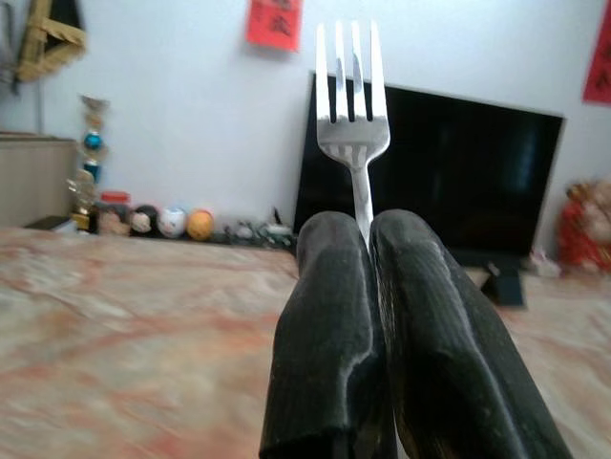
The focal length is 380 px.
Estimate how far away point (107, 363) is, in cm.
42.9
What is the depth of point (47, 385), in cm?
38.3
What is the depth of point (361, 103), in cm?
12.1
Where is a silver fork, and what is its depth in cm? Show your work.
Location: (355, 142)
Endpoints: (317, 134), (388, 132)
Span in the image = sqrt((388 - 317)**2 + (134 - 132)**2) = 71 px
Actual span ~ 2.3 cm
Depth = focal length * actual span / span in the image = 380 * 2.3 / 71 = 12.3 cm
